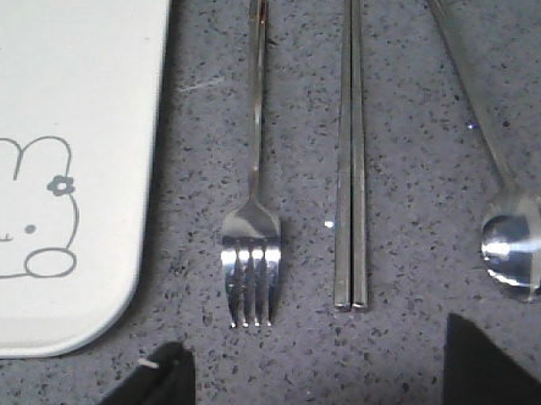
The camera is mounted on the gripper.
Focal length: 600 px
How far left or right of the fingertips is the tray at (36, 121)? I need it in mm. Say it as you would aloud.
one hundred thirty-four millimetres left
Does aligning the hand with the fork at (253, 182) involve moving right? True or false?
false
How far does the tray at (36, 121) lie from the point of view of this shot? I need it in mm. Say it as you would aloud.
two hundred eighty-five millimetres
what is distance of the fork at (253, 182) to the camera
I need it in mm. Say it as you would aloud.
two hundred sixty-five millimetres
